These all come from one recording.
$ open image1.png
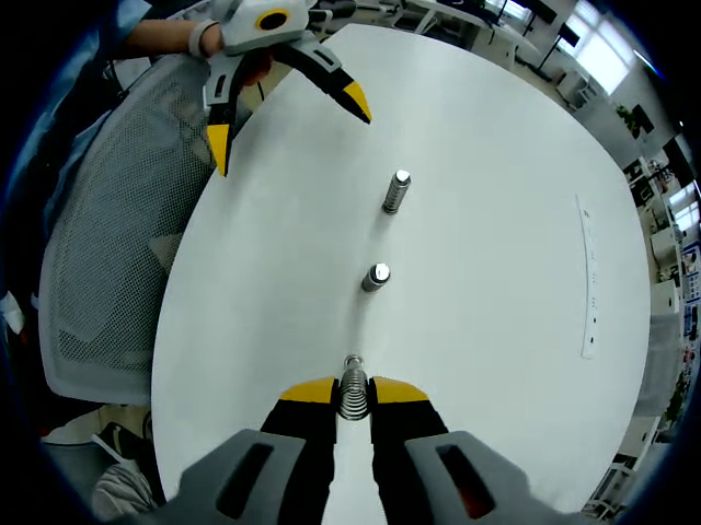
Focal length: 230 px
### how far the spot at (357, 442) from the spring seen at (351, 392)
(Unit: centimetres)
I'd say 14.1 cm.

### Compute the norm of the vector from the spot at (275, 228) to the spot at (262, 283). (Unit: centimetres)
I'd say 5.8 cm.

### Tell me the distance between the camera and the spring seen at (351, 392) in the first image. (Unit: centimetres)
9.5 cm from the camera.

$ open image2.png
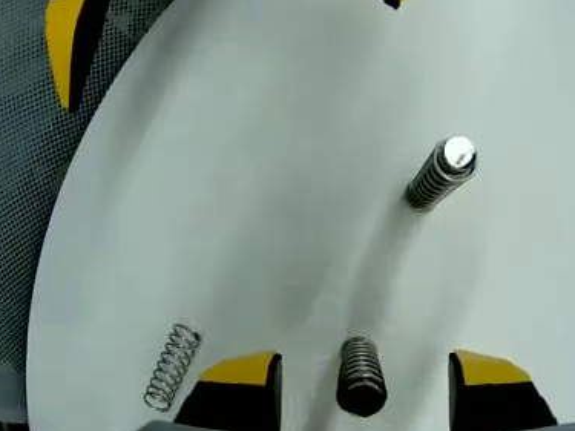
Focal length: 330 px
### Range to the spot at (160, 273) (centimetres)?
Somewhere near 16.7 cm.

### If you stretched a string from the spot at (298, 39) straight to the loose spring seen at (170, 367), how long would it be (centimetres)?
That's roughly 20.1 cm.

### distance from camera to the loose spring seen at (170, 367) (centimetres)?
Around 15.5 cm.

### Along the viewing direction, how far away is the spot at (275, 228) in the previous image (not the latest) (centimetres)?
Maybe 22.2 cm.

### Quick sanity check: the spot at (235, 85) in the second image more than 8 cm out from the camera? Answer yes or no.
yes

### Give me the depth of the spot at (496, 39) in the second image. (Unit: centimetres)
Estimated at 15.4 cm.

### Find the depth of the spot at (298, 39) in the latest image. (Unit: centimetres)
It's roughly 17.7 cm from the lens.

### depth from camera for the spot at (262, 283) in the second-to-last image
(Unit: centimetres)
Roughly 20.9 cm.

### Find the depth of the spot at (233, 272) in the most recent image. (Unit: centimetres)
Somewhere near 15.9 cm.

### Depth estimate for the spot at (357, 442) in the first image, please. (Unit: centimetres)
I'd say 18.0 cm.

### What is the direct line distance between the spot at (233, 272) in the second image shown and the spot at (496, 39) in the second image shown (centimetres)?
The distance is about 21.3 cm.

